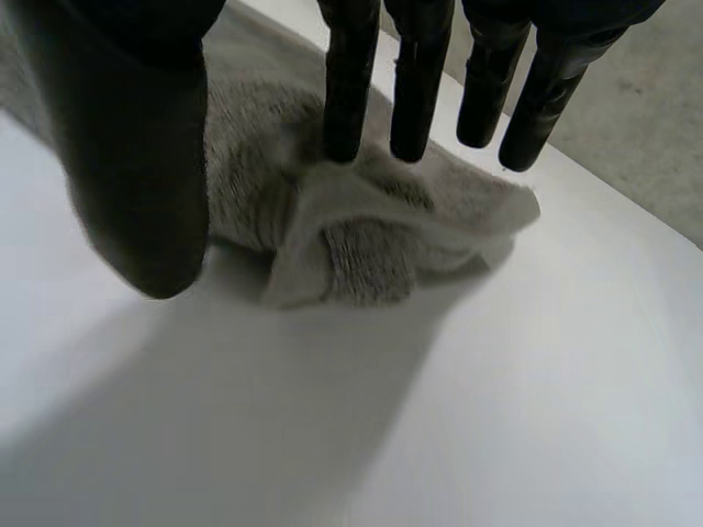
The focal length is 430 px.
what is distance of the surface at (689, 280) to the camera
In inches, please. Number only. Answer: 17.1
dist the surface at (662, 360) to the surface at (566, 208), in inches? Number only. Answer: 7.4
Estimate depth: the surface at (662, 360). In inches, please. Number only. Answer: 10.7
